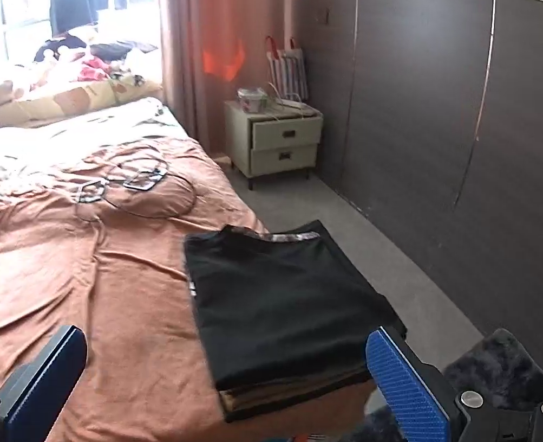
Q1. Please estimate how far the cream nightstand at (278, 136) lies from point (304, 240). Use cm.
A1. 106.7

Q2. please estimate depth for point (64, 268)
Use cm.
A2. 54.3

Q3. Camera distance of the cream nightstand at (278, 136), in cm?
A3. 156.0

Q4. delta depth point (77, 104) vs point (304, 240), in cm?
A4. 72.1

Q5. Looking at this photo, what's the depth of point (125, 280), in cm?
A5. 53.0

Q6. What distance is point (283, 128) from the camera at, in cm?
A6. 155.2

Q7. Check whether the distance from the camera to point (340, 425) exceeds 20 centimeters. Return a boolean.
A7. True

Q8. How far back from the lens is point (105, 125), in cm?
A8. 114.9

